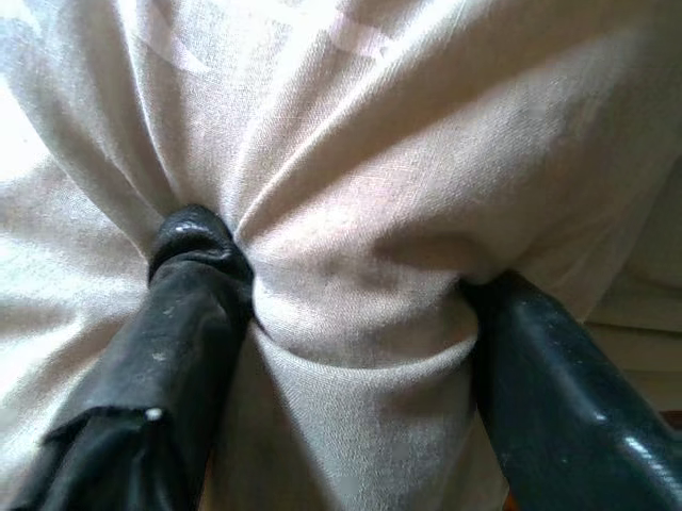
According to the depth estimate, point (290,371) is 7.1 cm from the camera.
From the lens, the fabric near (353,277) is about 6.8 cm away.
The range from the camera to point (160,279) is 7.9 cm.
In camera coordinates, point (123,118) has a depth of 8.0 cm.
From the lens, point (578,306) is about 9.3 cm away.
